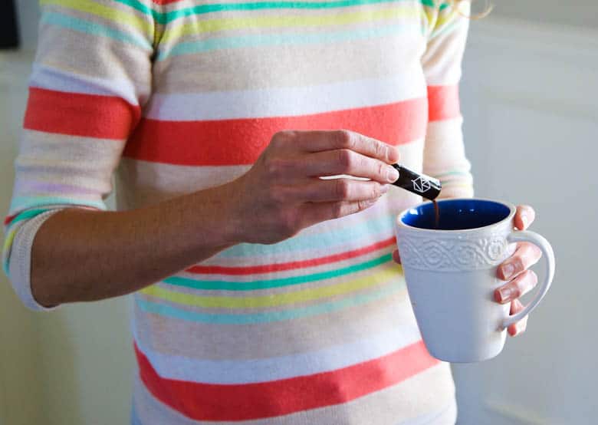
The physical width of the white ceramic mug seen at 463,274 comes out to 11.3 cm.
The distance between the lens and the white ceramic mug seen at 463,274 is 94.3 cm.
